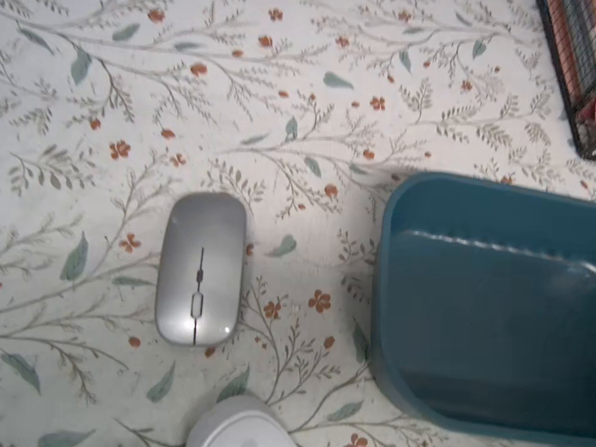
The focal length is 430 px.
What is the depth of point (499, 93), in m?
0.454
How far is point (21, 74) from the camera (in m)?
0.355
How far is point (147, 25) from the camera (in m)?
0.403
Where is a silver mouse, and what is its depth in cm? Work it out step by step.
Position in the image: (205, 229)
Endpoints: (191, 345), (209, 192)
Apparent size = sqrt((209 - 191)^2 + (345 - 192)^2) = 154 px
Real size ≈ 10.4 cm
Distance = focal length * real size / apparent size = 430 * 10.4 / 154 = 29.0 cm
